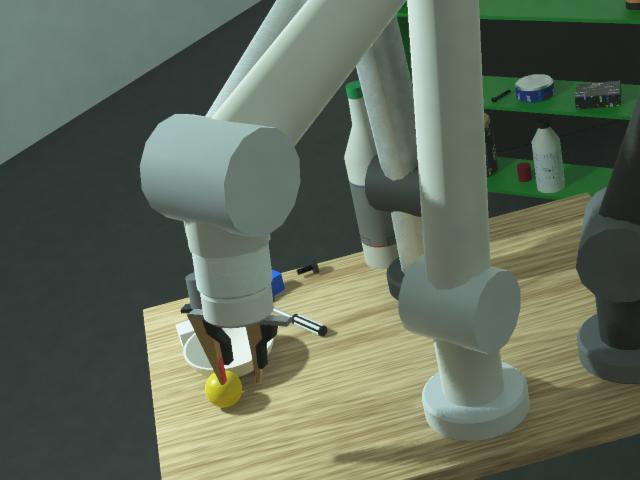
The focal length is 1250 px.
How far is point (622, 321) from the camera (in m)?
1.589
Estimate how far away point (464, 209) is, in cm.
145.5
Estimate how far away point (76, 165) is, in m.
4.621
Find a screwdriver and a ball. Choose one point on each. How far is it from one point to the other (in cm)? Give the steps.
Screwdriver: pixel (305, 323), depth: about 185.3 cm
Ball: pixel (223, 392), depth: about 170.1 cm
Gap in the image plane: about 13.8 cm
Depth gap = 185.3 - 170.1 = 15.2 cm
Total distance = sqrt(gap in the image plane^2 + depth gap^2) = sqrt(13.8^2 + 15.2^2) = 20.5 cm
